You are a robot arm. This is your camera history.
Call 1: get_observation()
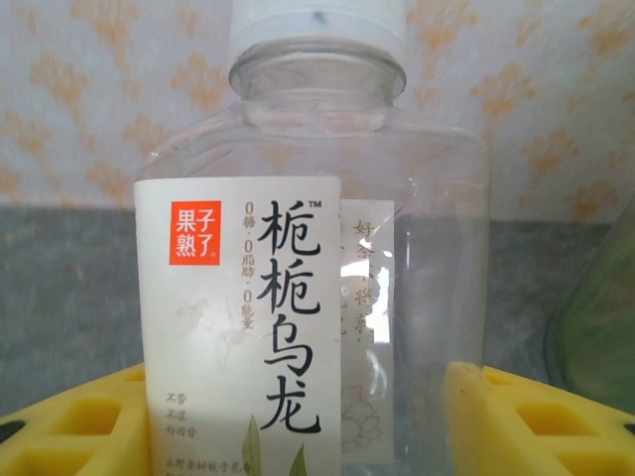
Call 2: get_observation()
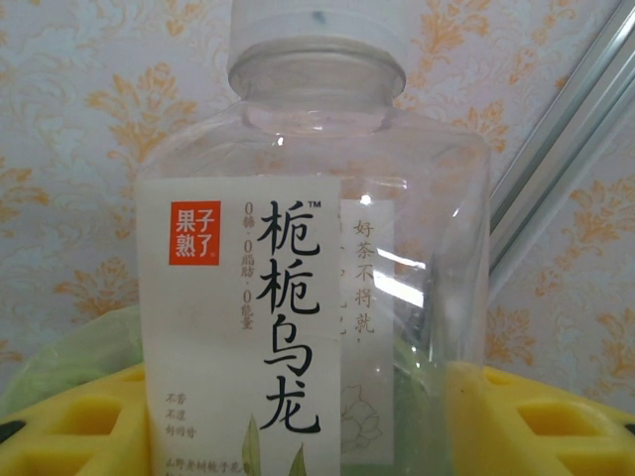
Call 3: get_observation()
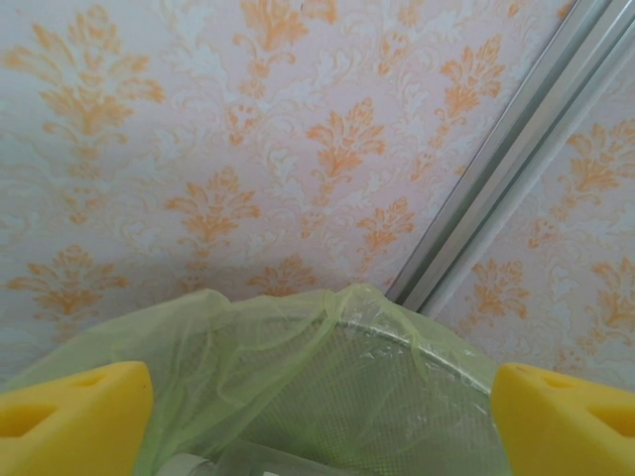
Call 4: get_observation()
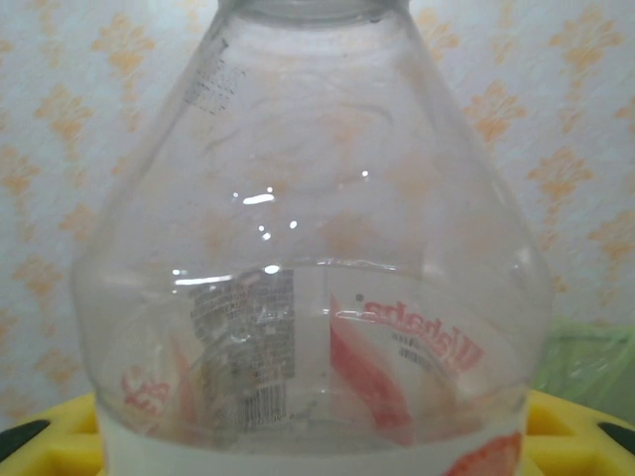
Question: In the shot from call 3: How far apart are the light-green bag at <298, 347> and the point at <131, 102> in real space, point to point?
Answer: 147 millimetres.

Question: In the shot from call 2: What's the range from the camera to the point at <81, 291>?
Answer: 247 millimetres.

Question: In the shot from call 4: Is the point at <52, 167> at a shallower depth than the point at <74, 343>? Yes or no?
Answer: Yes.

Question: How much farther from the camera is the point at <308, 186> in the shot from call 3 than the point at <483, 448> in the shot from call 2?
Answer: 192 millimetres.

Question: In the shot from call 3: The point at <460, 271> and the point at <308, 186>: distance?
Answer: 168 millimetres.

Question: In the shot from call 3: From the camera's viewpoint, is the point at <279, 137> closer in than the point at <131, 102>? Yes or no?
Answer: No.

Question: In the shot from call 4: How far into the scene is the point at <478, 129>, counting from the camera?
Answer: 373 millimetres.

